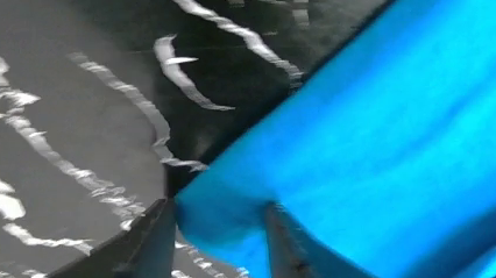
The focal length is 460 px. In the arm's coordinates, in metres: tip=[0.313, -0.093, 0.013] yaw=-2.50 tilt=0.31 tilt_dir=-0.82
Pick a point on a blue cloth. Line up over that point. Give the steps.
Blue cloth: at (459, 105)
Spot straight below the gripper: (220, 214)
Gap right in the image ≈ 0.065 m
Gap up in the image ≈ 0.043 m
Image right, in the arm's axes = (cos(yaw), sin(yaw)) = (cos(-2.50), sin(-2.50)) = (-0.801, -0.598)
Image up, in the arm's axes = (-sin(yaw), cos(yaw)) = (0.598, -0.801)
Move = gap right * image right + gap up * image up = 0.065 * (-0.801, -0.598) + 0.043 * (0.598, -0.801) = (-0.026, -0.073) m
New position = tip + move = (0.313, -0.093) + (-0.026, -0.073) = (0.287, -0.166) m
Distance to move = sqrt((-0.026)^2 + (-0.073)^2) = 0.077 m
Already lined up (within 0.02 m)? 0.077 >= 0.02, so no
